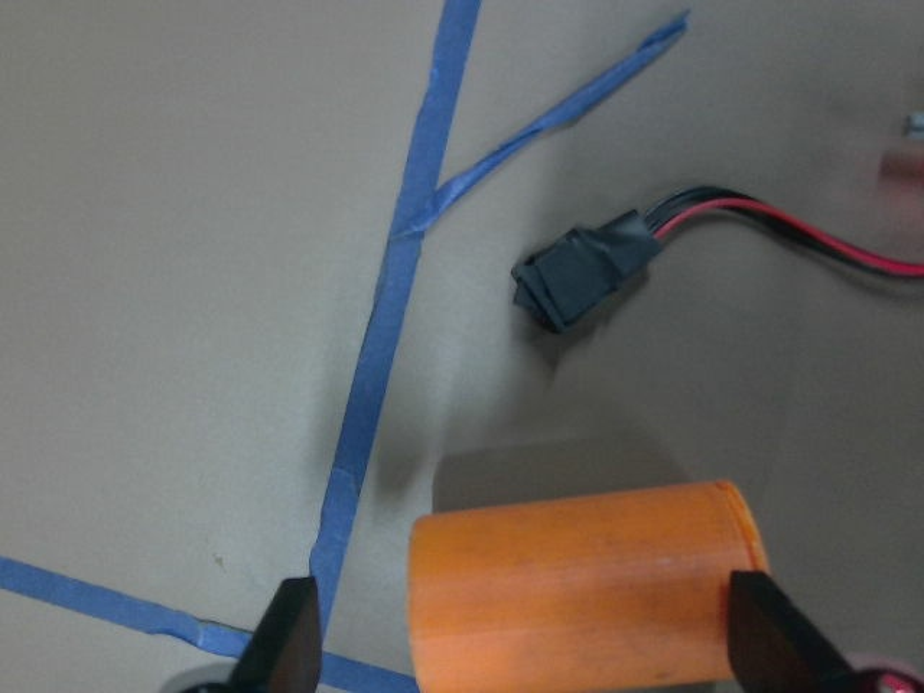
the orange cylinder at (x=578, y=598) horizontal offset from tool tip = 1.2 cm right
